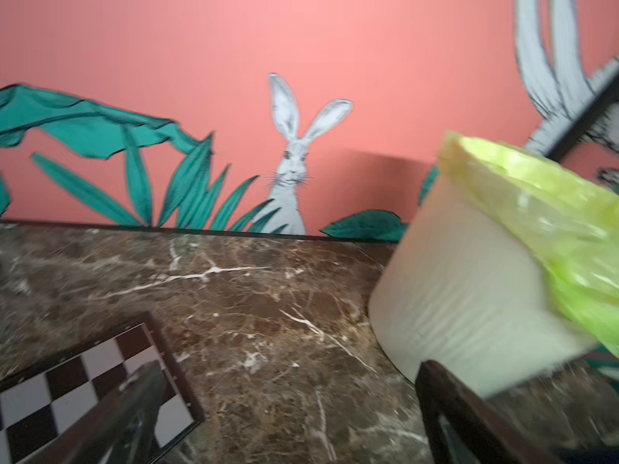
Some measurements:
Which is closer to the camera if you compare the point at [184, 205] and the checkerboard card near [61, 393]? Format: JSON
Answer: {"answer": "checkerboard card near [61, 393]"}
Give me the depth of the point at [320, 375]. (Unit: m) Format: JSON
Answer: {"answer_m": 0.379}
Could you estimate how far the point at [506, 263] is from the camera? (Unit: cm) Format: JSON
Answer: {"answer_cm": 28.5}
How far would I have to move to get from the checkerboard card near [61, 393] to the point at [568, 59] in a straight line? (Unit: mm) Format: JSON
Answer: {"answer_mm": 981}
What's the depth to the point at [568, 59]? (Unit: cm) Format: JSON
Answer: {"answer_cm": 58.6}
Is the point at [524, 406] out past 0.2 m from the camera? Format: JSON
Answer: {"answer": true}
